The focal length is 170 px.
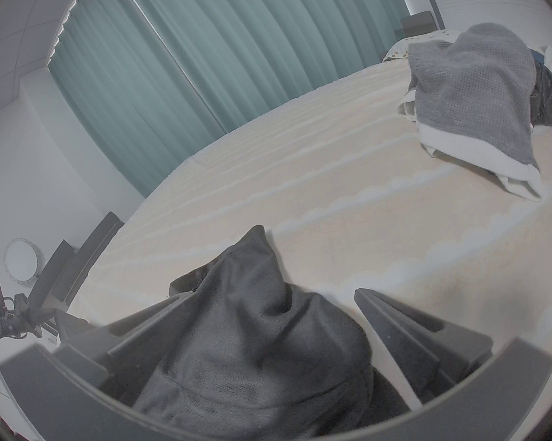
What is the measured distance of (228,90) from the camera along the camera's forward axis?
1.057 m

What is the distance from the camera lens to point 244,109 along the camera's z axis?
3.817 ft

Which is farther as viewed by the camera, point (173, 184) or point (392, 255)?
point (173, 184)

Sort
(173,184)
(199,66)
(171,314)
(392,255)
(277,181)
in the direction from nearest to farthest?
(171,314), (392,255), (277,181), (173,184), (199,66)

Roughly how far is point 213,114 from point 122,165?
1.505 metres

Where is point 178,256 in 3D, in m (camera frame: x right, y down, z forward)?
(-0.149, 0.057, 0.242)

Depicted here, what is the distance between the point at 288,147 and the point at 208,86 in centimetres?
124.8

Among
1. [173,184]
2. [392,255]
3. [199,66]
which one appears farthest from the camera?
[199,66]

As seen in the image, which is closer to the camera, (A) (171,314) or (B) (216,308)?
(A) (171,314)

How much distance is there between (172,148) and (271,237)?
1.813m

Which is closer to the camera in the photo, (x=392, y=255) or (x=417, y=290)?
(x=417, y=290)

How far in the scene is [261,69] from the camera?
3.069 feet

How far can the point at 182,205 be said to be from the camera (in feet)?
1.347

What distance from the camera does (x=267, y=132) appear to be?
1.643 feet

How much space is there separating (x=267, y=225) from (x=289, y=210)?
3.0 centimetres

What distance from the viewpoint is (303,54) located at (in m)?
0.841

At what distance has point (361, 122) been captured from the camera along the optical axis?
0.837 ft

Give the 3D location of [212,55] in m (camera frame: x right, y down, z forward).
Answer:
(-0.451, -1.161, 0.866)

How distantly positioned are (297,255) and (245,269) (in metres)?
0.046

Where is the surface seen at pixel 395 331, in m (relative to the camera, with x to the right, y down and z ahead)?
(0.049, 0.046, 0.056)

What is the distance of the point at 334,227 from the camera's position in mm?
148

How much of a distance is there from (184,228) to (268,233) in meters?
0.202

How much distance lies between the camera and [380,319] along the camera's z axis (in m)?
0.067
